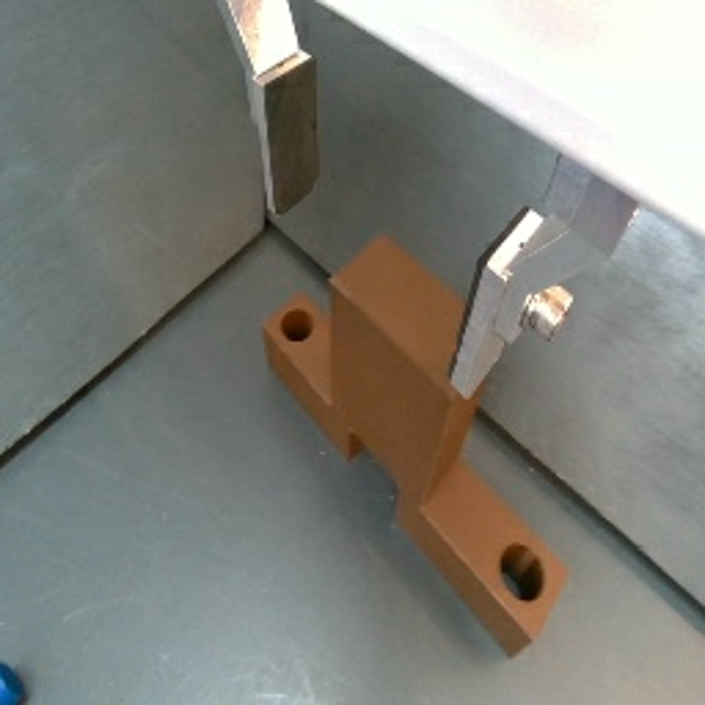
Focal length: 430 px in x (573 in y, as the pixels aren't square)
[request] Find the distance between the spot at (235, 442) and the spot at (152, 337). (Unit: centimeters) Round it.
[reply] About 9 cm apart.
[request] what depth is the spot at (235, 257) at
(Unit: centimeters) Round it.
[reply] It's about 32 cm away.
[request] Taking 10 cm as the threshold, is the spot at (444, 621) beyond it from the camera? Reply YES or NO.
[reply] YES.
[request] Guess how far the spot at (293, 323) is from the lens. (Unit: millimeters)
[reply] 264 mm.
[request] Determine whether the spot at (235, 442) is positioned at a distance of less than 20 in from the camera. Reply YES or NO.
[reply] YES.
